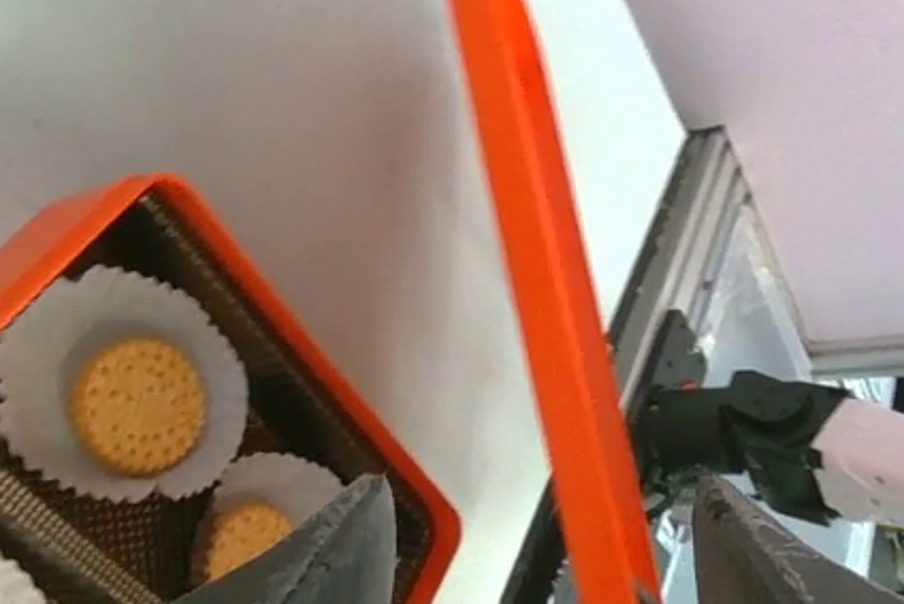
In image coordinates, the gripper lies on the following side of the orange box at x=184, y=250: right.
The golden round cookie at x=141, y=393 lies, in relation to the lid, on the left side of it in the image.
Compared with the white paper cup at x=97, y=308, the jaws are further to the right in the image.
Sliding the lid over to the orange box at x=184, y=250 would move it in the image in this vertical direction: down.
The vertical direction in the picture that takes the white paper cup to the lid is up.
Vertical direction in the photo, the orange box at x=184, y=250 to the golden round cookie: down.
